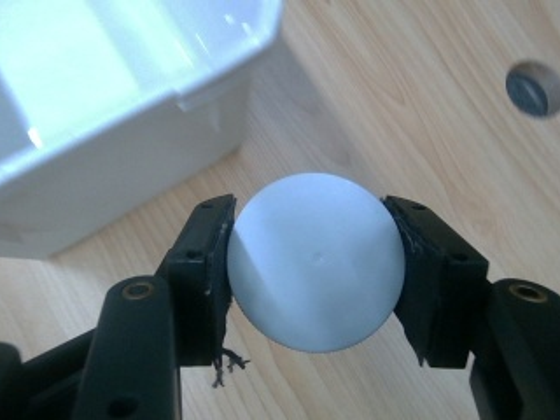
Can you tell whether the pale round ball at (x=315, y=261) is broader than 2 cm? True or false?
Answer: True.
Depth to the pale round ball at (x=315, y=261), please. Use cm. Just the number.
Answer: 8.3
